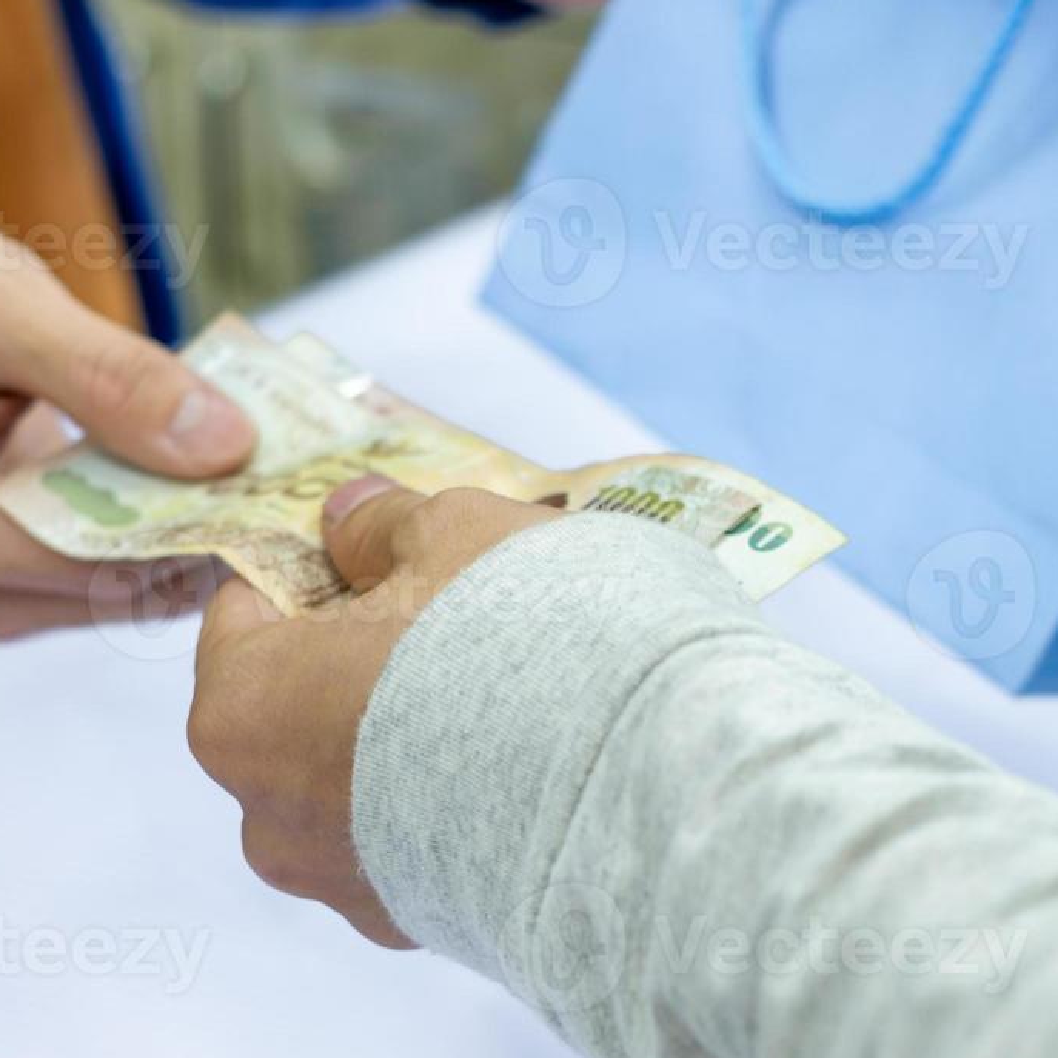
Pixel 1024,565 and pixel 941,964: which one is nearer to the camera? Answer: pixel 941,964
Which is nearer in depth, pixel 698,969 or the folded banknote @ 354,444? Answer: pixel 698,969
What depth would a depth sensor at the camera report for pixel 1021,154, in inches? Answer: 20.2
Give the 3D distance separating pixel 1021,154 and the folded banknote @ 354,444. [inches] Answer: 5.7
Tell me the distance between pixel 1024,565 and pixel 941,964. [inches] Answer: 6.3
